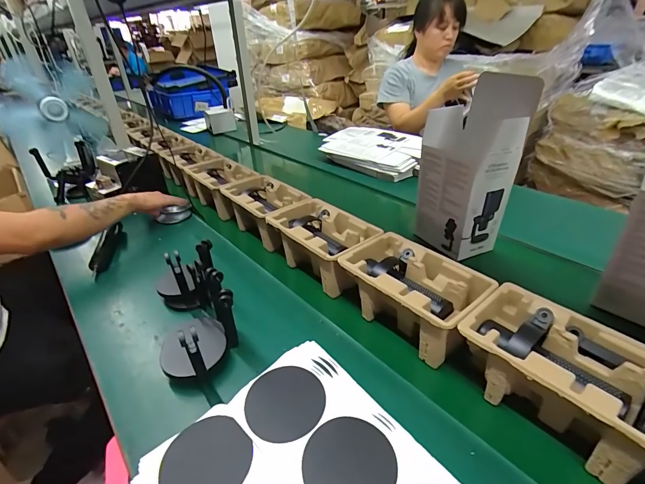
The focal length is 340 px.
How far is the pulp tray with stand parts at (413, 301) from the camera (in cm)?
60.3
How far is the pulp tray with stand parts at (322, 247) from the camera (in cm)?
75.4
